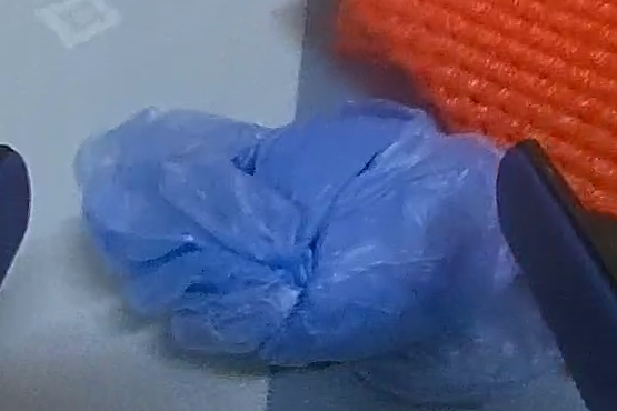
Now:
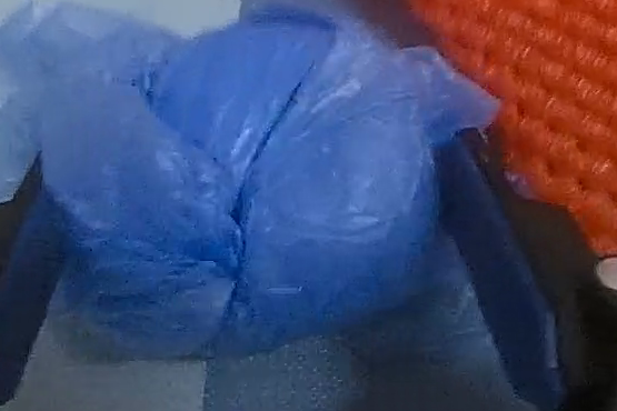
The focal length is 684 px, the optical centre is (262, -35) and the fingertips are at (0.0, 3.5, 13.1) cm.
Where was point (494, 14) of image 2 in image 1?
[520, 131]
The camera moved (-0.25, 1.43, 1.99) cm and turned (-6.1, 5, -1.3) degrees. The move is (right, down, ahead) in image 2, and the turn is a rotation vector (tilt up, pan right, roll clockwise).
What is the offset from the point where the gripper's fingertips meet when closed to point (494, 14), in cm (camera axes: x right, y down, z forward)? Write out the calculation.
Match in image 1: (520, 131)
Lens distortion: too large to triangulate
Estimated depth ≈ 14.3 cm
Right of the camera ≈ 5.1 cm
Down from the camera ≈ 1.1 cm
From the fingertips = (right, down, depth) − fingertips = (5.1, 1.1, 14.3) − (0.0, 3.5, 13.1) = (5.1, -2.4, 1.2) cm
Would closing now pinch that exact spot? no
